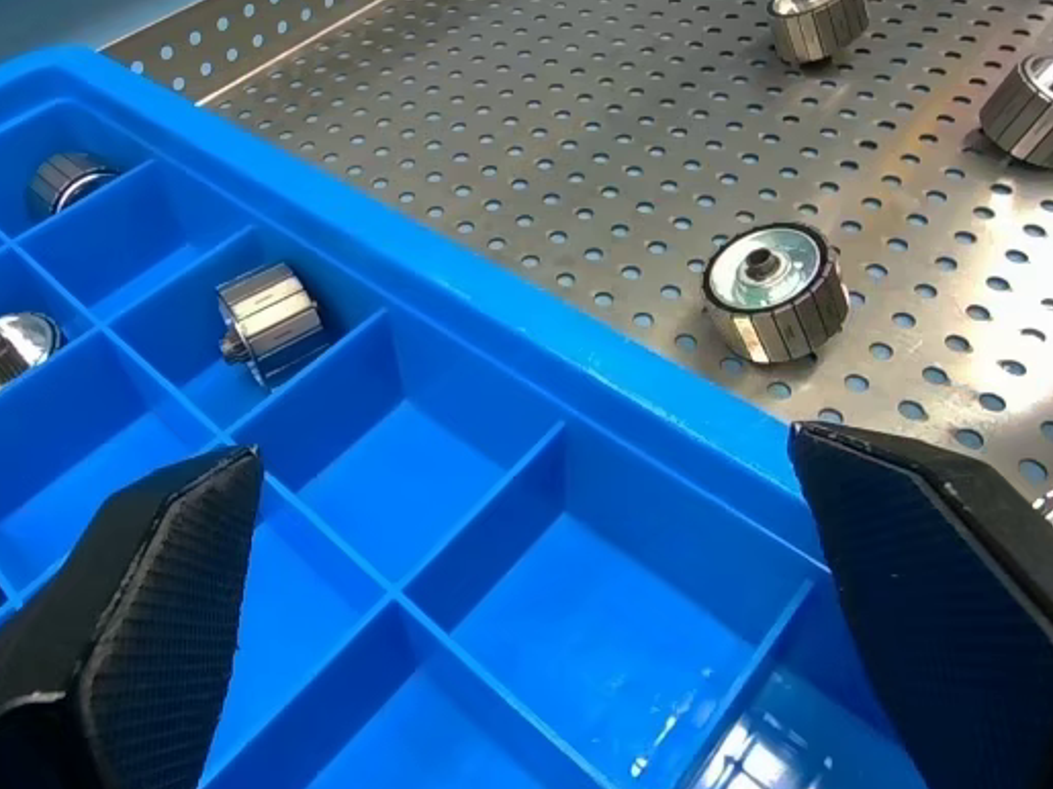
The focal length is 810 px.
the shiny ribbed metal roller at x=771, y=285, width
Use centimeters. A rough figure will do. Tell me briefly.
Close to 4cm.
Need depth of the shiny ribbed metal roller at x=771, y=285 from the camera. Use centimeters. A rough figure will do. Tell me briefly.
The depth is 24cm.
